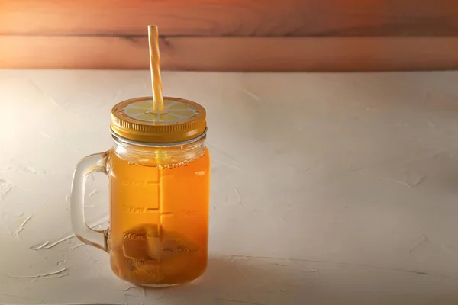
Q: How wide is the yellow striped straw where the fingers would close on it? I need it in inches.
A: About 0.3 in.
Q: how long is the thing, the screw-top lid at (159, 121)
I need it in inches.
A: close to 2.8 in
Q: How far is the yellow striped straw at (155, 69) to the glass jar at (152, 192)? I need it in inches.
A: Looks like 3.7 in.
